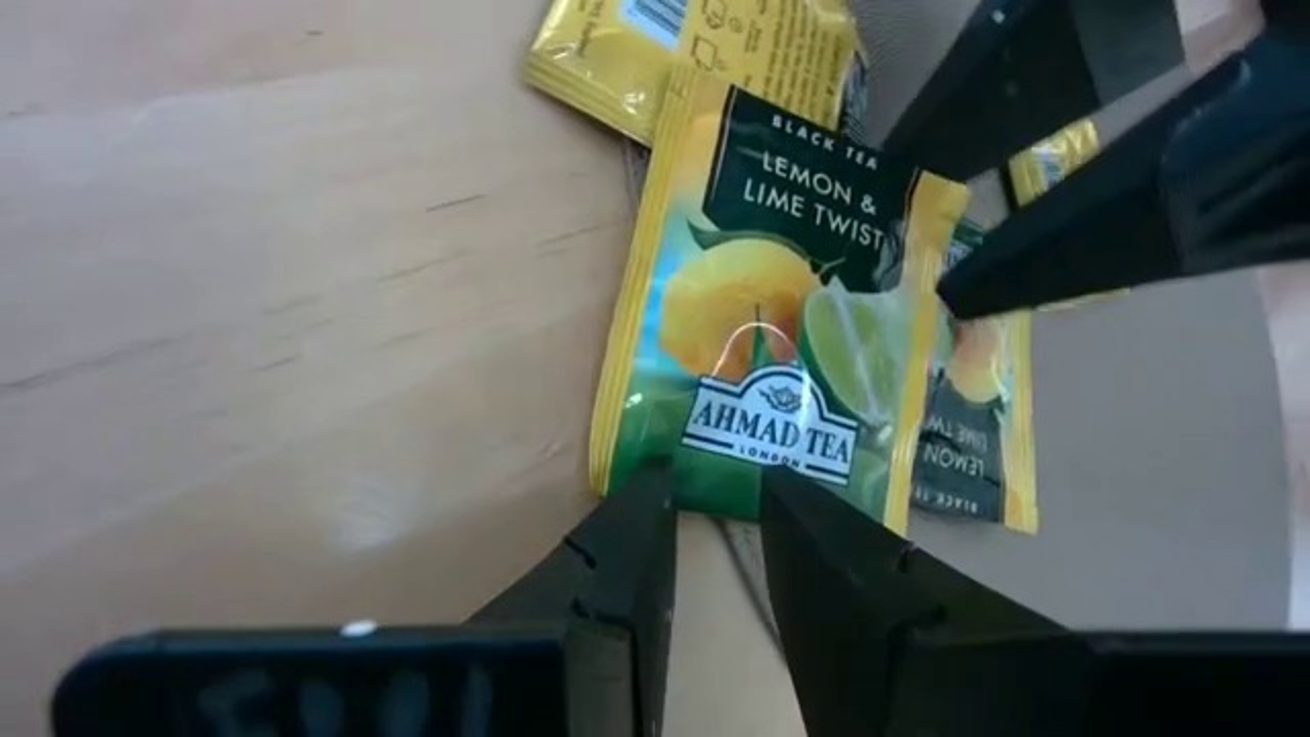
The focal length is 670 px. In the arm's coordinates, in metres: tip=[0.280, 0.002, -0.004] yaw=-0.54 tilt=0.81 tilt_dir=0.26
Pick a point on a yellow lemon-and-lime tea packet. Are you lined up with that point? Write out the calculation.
Yellow lemon-and-lime tea packet: at (768, 336)
Going straight down, the gripper lands at: (722, 490)
Offset right in the picture: about 0.000 m
Offset up in the picture: about 0.025 m
Picture right, in the arm's axes = (cos(yaw), sin(yaw)) = (cos(-0.54), sin(-0.54)) = (0.858, -0.514)
Picture up, in the arm's axes = (-sin(yaw), cos(yaw)) = (0.514, 0.858)
Move = offset right * picture right + offset up * picture up = 0.000 * (0.858, -0.514) + 0.025 * (0.514, 0.858) = (0.013, 0.021) m
Goal = tip + move = (0.280, 0.002) + (0.013, 0.021) = (0.293, 0.023) m
Distance to move = sqrt(0.013^2 + 0.021^2) = 0.025 m
Lined up (within 0.02 m)? 0.025 >= 0.02, so no
